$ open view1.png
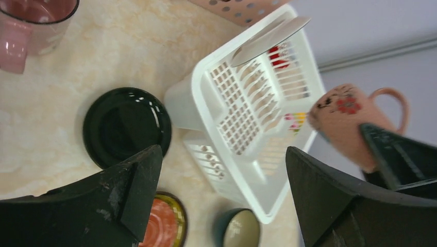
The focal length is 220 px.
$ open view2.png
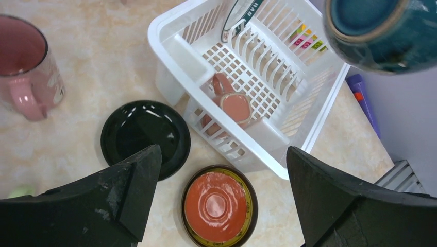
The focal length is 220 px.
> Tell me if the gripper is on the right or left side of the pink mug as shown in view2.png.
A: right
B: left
A
